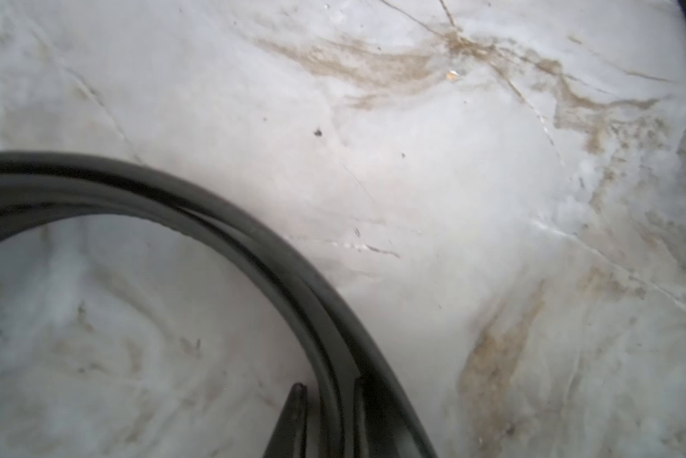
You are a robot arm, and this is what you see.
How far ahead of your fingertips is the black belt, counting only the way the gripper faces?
1.4 cm
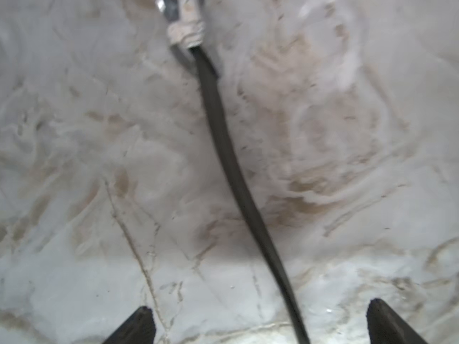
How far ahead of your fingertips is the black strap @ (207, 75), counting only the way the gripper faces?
8.9 cm
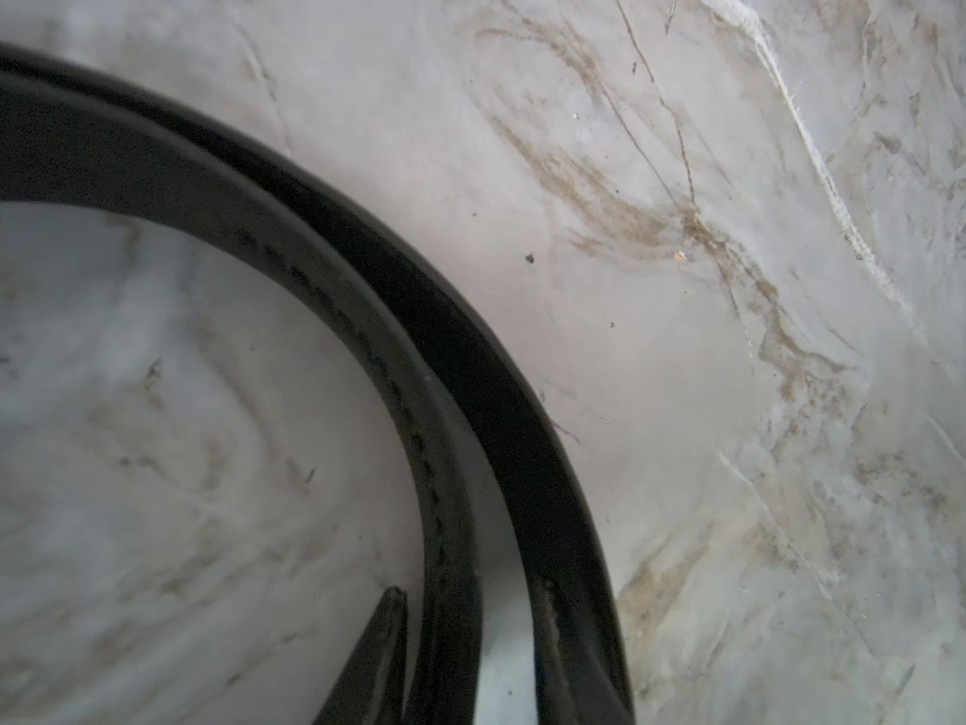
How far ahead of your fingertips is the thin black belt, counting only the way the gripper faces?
1.5 cm
